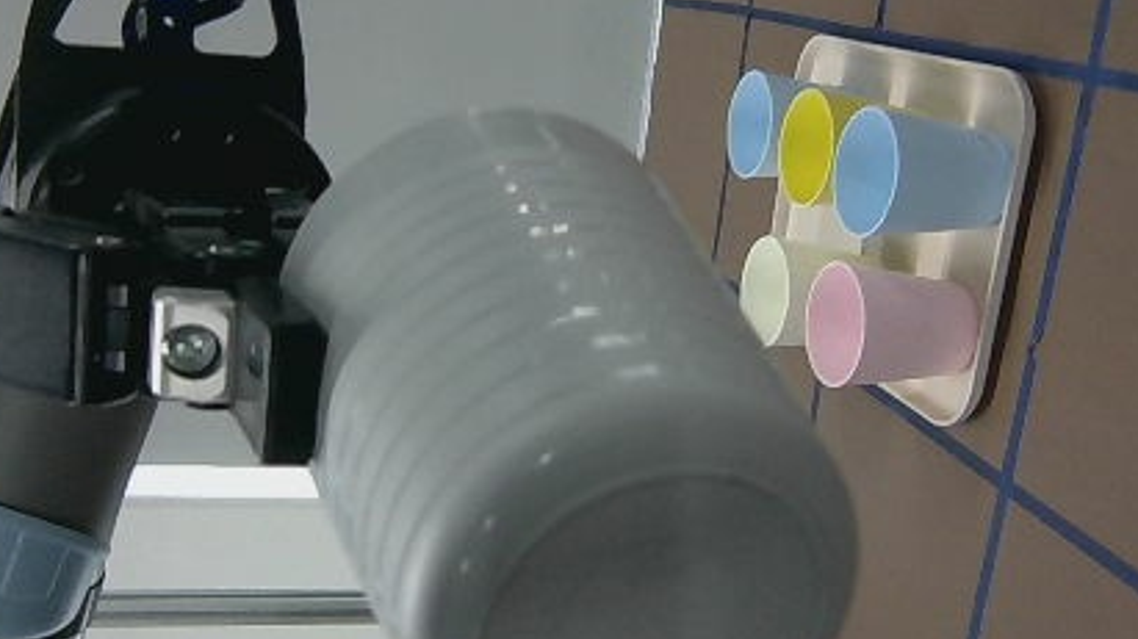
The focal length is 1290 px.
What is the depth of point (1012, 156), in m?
0.75
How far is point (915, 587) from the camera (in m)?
0.83
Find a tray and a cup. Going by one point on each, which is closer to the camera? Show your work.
Tray: pixel (937, 87), depth: about 83.3 cm
Cup: pixel (881, 325), depth: about 75.1 cm
Comparison: 75.1 < 83.3
Answer: cup
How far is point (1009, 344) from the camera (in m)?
0.75
